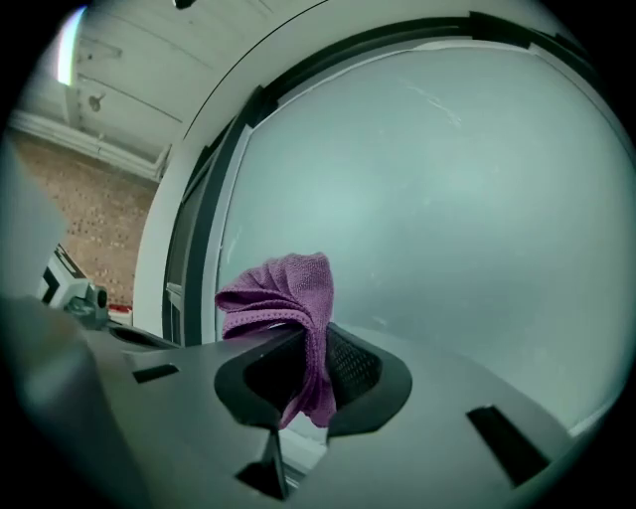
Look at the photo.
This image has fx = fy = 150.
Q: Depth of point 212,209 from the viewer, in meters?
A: 0.517
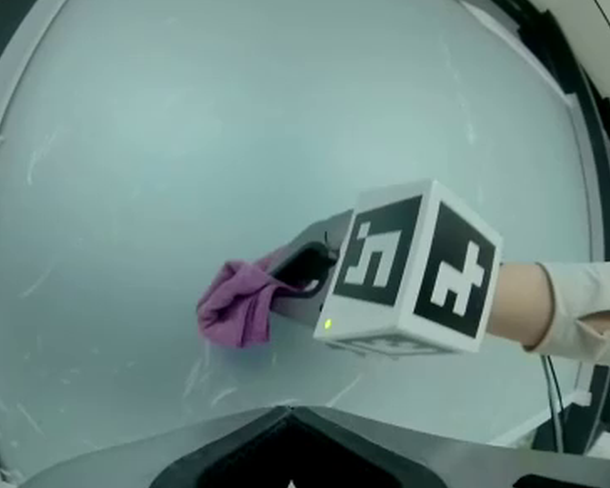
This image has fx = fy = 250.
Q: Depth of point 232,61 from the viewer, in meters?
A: 0.317
